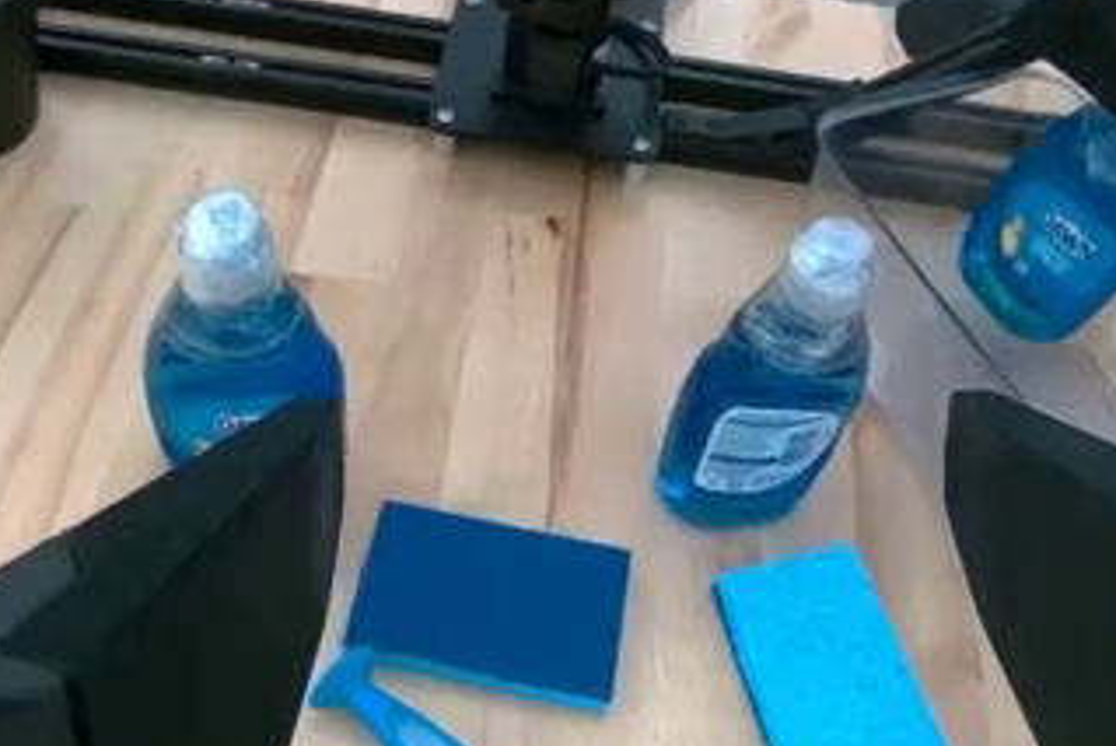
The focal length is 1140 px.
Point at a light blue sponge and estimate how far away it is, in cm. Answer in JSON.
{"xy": [858, 740], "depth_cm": 42.2}
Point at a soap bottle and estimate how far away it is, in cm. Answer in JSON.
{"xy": [1068, 229], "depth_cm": 49.6}
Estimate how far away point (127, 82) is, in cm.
63.4
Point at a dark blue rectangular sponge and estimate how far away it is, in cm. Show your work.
Location: (491, 600)
Endpoints: (361, 575), (621, 632)
Size in pixels = √((621 - 361)² + (632 - 575)²) = 266 px
Real size ≈ 10.4 cm
Distance = focal length · real size / size in pixels = 1140 · 10.4 / 266 = 44.6 cm
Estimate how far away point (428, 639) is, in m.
0.431
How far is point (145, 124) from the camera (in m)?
0.615
